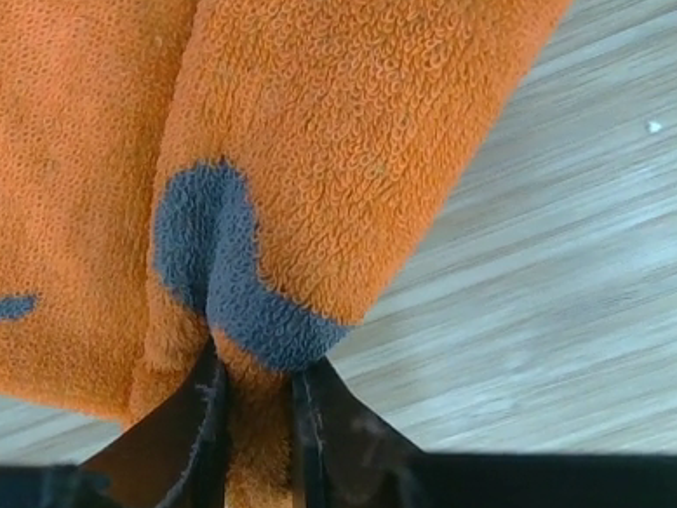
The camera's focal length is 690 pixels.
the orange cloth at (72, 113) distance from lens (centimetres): 13
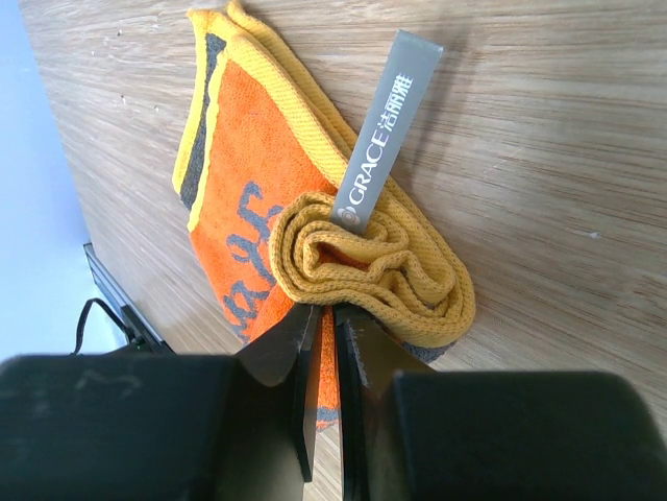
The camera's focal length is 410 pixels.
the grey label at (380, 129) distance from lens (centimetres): 11
